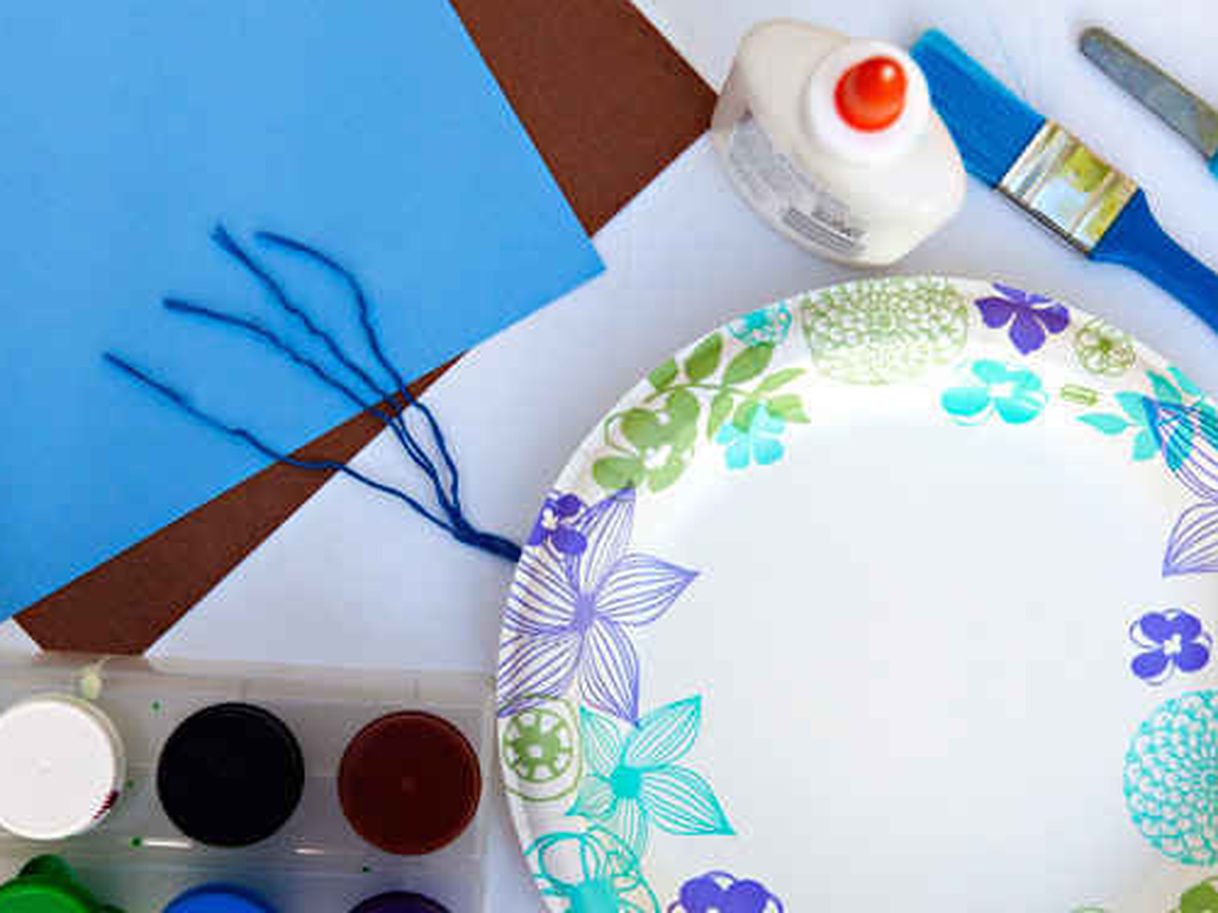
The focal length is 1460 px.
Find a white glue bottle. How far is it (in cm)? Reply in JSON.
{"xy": [836, 142], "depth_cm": 34.7}
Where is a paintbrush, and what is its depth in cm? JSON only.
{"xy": [1163, 259], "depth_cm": 40.9}
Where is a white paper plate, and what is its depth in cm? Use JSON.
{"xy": [917, 702], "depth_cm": 40.3}
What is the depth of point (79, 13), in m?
0.413
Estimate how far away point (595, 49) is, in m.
0.416
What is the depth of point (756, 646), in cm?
39.9
